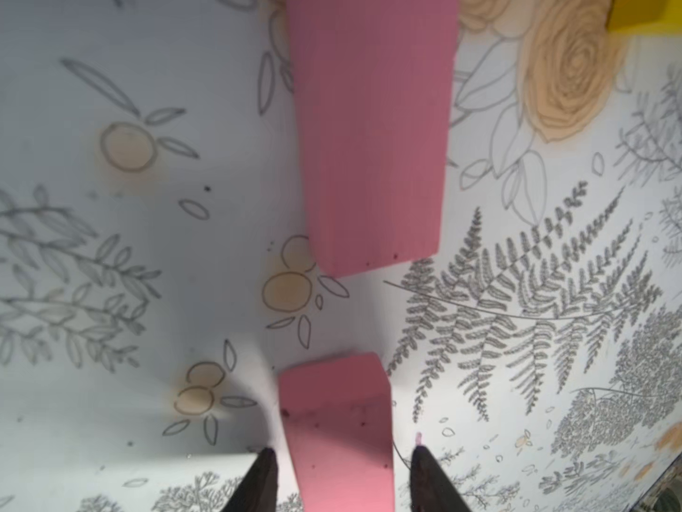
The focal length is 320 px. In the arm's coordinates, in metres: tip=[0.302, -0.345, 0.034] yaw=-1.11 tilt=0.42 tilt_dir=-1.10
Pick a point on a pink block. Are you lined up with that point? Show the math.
Pink block: at (337, 491)
Where the gripper would land: (340, 460)
Gap right in the picture ≈ -0.002 m
Gap up in the picture ≈ -0.007 m
Picture right, in the arm's axes = (cos(yaw), sin(yaw)) = (cos(-1.11), sin(-1.11)) = (0.445, -0.896)
Picture up, in the arm's axes = (-sin(yaw), cos(yaw)) = (0.896, 0.445)
Move = gap right × picture right + gap up × picture up = -0.002 × (0.445, -0.896) + (-0.007) × (0.896, 0.445) = (-0.007, -0.001) m
Goal = tip + move = (0.302, -0.345) + (-0.007, -0.001) = (0.295, -0.346) m
Distance to move = √((-0.007)² + (-0.001)²) = 0.007 m
Lined up (within 0.02 m)? 0.007 < 0.02, so yes
